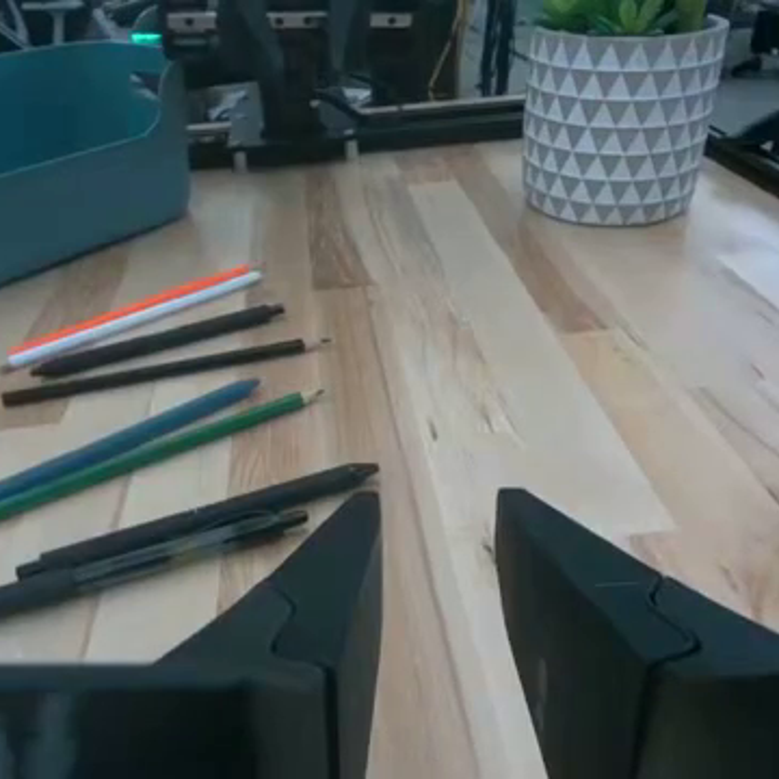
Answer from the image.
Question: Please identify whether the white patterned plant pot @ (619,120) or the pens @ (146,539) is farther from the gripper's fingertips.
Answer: The white patterned plant pot.

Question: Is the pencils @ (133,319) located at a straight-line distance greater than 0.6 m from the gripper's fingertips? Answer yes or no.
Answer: No.

